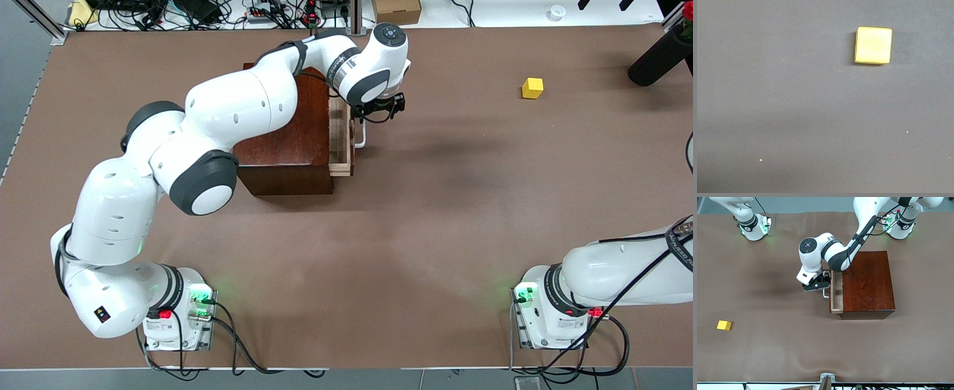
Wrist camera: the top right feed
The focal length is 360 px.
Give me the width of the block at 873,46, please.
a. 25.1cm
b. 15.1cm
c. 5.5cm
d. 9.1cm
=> c
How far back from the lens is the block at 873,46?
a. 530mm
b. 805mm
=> a
